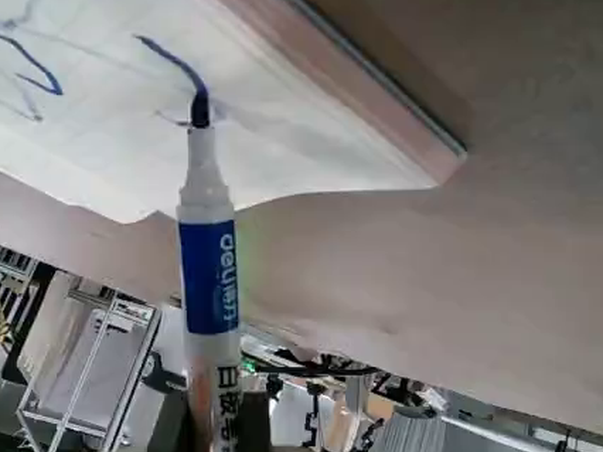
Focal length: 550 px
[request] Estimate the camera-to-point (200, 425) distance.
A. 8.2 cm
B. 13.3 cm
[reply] B.
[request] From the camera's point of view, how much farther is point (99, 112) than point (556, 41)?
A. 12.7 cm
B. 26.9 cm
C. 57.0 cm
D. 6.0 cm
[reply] D.
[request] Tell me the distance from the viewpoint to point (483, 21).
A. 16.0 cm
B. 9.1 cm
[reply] B.
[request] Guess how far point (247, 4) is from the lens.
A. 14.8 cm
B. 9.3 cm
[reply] B.
